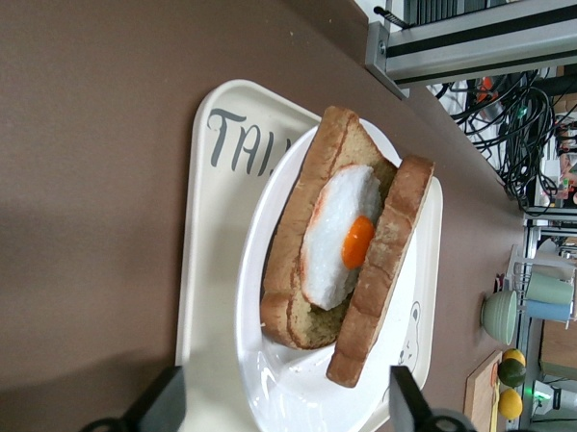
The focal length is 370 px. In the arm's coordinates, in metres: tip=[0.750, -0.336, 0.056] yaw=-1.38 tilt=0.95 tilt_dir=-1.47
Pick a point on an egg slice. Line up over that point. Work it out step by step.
Egg slice: at (339, 235)
Going straight down, the gripper lands at: (247, 360)
Error right in the image ~ 0.063 m
Error up in the image ~ 0.053 m
Image right, in the arm's axes = (cos(yaw), sin(yaw)) = (cos(-1.38), sin(-1.38)) = (0.190, -0.982)
Image up, in the arm's axes = (-sin(yaw), cos(yaw)) = (0.982, 0.190)
Move = error right * image right + error up * image up = 0.063 * (0.190, -0.982) + 0.053 * (0.982, 0.190) = (0.064, -0.052) m
Target = tip + move = (0.750, -0.336) + (0.064, -0.052) = (0.814, -0.388) m
Length of the move = sqrt(0.064**2 + (-0.052)**2) = 0.082 m
Lined up before the move (within 0.02 m)? 0.082 >= 0.02, so no
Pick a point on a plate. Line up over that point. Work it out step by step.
Plate: at (304, 413)
Going straight down, the gripper lands at: (247, 360)
Error right in the image ~ 0.059 m
Error up in the image ~ -0.066 m
Image right, in the arm's axes = (cos(yaw), sin(yaw)) = (cos(-1.38), sin(-1.38)) = (0.190, -0.982)
Image up, in the arm's axes = (-sin(yaw), cos(yaw)) = (0.982, 0.190)
Move = error right * image right + error up * image up = 0.059 * (0.190, -0.982) + (-0.066) * (0.982, 0.190) = (-0.054, -0.070) m
Target = tip + move = (0.750, -0.336) + (-0.054, -0.070) = (0.696, -0.406) m
Length of the move = sqrt((-0.054)**2 + (-0.070)**2) = 0.088 m
Lined up before the move (within 0.02 m)? 0.088 >= 0.02, so no
